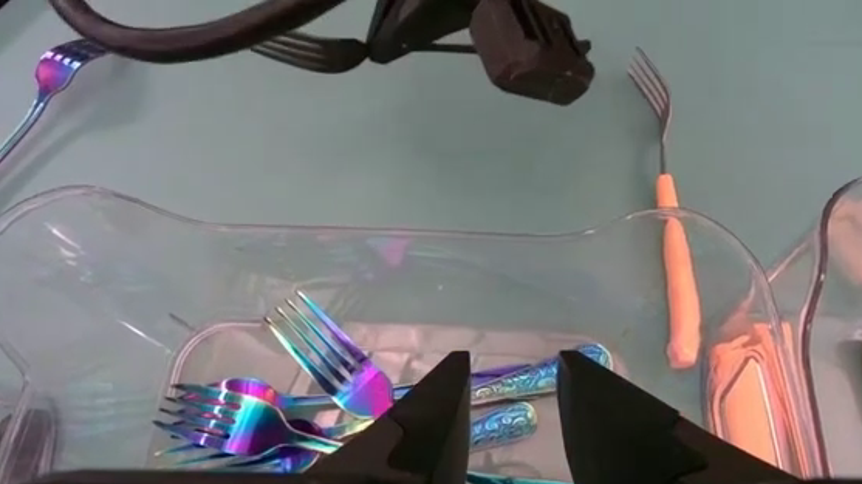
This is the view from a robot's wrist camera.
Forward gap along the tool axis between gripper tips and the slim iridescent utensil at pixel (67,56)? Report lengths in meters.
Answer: 0.235 m.
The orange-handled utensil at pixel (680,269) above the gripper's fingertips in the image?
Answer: Yes.
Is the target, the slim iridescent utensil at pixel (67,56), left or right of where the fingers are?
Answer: Left.
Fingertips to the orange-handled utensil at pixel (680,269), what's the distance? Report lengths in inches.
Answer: 7.6 in.
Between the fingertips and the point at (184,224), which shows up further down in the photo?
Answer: The fingertips.
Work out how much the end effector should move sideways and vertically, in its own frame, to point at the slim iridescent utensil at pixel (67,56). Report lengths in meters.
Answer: Left: 0.255 m; up: 0.083 m.
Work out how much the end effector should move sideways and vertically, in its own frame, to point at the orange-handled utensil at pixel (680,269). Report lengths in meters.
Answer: Right: 0.105 m; down: 0.030 m.
